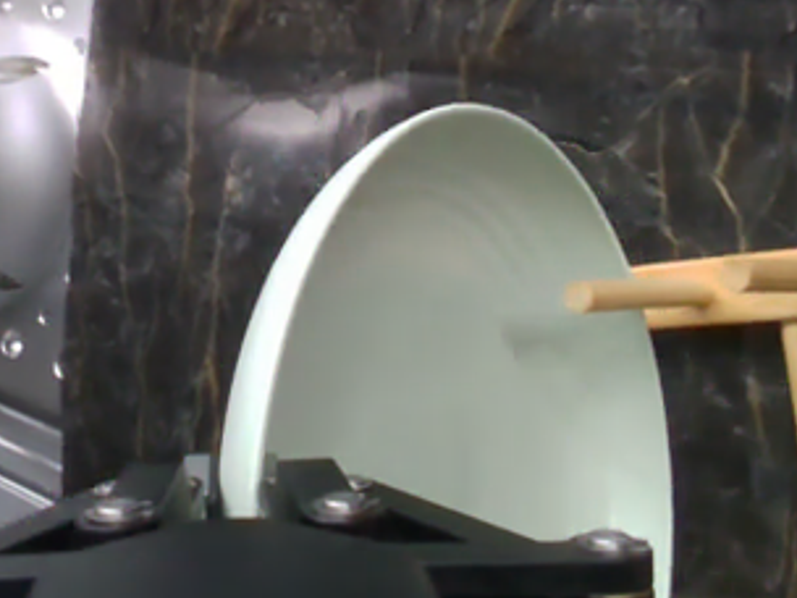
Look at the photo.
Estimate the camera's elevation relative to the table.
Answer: 40.4 centimeters
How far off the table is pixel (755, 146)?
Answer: 0.0 centimeters
